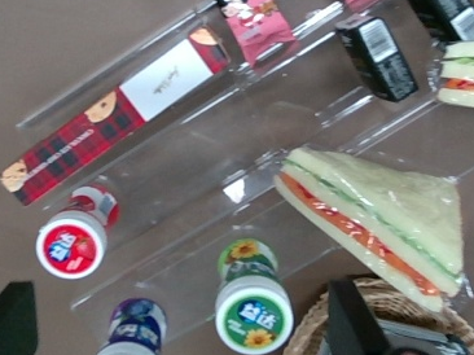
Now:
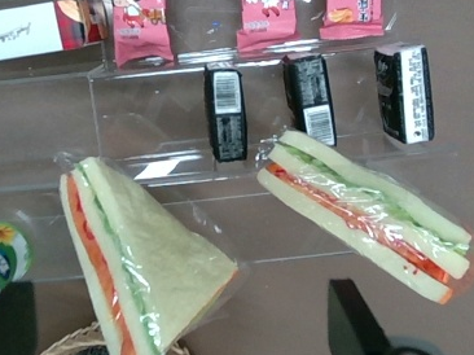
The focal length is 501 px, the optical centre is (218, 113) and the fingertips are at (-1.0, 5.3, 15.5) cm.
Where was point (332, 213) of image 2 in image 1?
out of view
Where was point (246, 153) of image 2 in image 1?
[417, 83]
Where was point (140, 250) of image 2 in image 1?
[388, 202]
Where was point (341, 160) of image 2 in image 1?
out of view
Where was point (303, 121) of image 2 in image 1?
[454, 31]
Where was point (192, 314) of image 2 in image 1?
[458, 234]
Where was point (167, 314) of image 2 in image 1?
[444, 241]
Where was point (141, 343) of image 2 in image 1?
[435, 275]
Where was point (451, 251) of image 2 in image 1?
out of view
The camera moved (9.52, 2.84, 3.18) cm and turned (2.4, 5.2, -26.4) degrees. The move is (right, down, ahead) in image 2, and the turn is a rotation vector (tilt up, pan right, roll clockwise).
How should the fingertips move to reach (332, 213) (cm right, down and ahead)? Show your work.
Match in image 1: out of view, so can't triangulate
Estimated depth: about 33.2 cm
Right of the camera = (x - centre x) * depth / focal length = (332 - 218) * 33.2 / 501 = 7.6 cm
Down from the camera = (y - centre y) * depth / focal length = (213 - 113) * 33.2 / 501 = 6.6 cm
From the fingertips = (right, down, depth) - fingertips = (7.6, 6.6, 33.2) - (-1.0, 5.3, 15.5) = (8.6, 1.3, 17.7) cm
Would closing now pinch that exact spot? no
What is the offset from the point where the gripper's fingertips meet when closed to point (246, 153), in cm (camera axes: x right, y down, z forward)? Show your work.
Match in image 1: (417, 83)
Lens distortion: small
Corrected for the turn = (417, 83) rotated by (-2.4, -5.2, 26.4) degrees = (356, 183)
Shift in x = 356 - 246 = 110 px
Pixels from centre = 356 - 218 = 138 px
Depth = (focal length * move right - pixels from centre * move ahead) / shift = (501 * 9.52 - 138 * 3.18) / 110 = (4769.52 - 438.84) / 110 = 4330.68 / 110 = 39.4 cm
Right of the camera = (x - centre x) * depth / focal length = (246 - 218) * 39.4 / 501 = 2.2 cm
Down from the camera = (y - centre y) * depth / focal length = (153 - 113) * 39.4 / 501 = 3.1 cm
From the fingertips = (right, down, depth) - fingertips = (2.2, 3.1, 39.4) - (-1.0, 5.3, 15.5) = (3.2, -2.2, 23.9) cm
Would closing now pinch that exact spot? no
